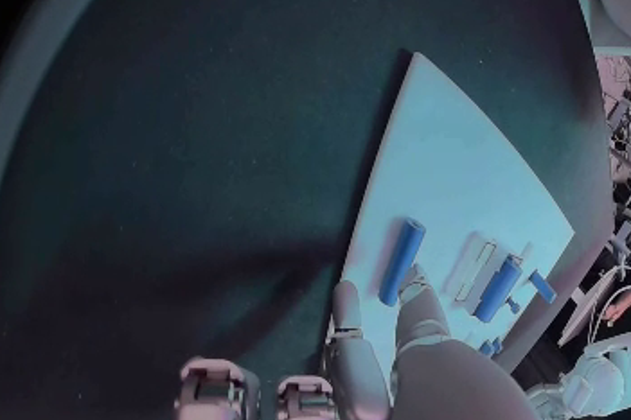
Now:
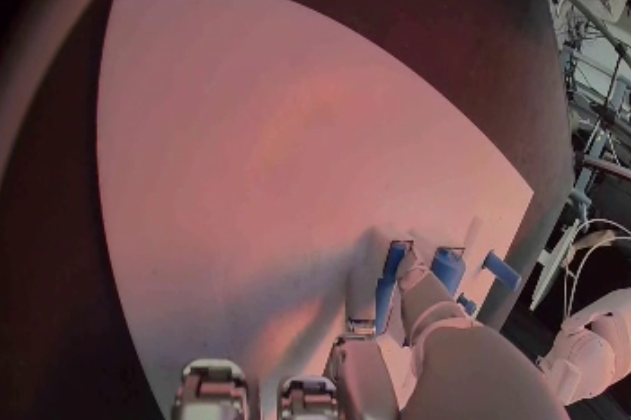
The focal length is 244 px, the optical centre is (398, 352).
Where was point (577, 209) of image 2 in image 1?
[617, 256]
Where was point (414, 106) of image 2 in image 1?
[510, 164]
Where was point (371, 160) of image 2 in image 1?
[484, 190]
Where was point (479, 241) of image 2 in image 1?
[530, 259]
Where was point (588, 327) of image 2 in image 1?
[606, 355]
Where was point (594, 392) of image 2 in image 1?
[602, 410]
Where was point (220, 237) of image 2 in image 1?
[413, 203]
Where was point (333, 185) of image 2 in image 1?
[465, 198]
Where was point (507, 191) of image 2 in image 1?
[551, 225]
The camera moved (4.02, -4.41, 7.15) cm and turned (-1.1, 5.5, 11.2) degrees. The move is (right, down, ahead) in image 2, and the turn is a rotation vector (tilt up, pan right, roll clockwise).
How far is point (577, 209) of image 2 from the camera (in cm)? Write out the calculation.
Same point in image 1: (617, 256)
Lens distortion: too large to triangulate
Depth by eye ~ 108.6 cm
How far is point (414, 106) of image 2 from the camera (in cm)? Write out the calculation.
Same point in image 1: (510, 164)
Lens distortion: too large to triangulate
Depth by eye ~ 9.1 cm
